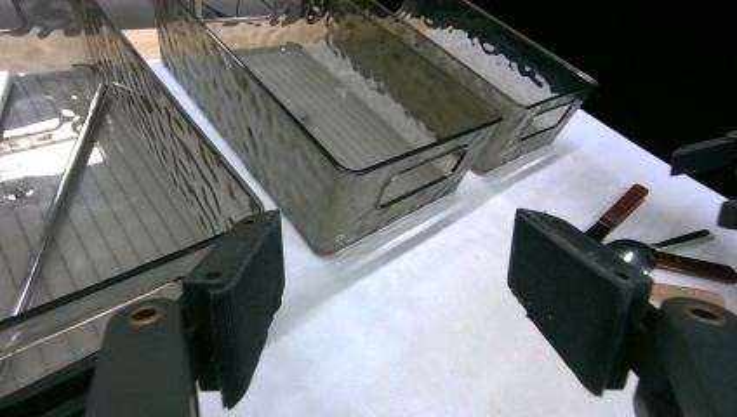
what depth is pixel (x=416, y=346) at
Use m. ~0.220m
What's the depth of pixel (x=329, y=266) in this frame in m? ~0.241m
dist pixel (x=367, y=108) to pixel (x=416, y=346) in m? ~0.240m
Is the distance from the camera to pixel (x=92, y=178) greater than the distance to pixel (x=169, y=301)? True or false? true
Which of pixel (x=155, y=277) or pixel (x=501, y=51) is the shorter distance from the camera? pixel (x=155, y=277)
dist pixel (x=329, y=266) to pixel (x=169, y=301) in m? ~0.175m
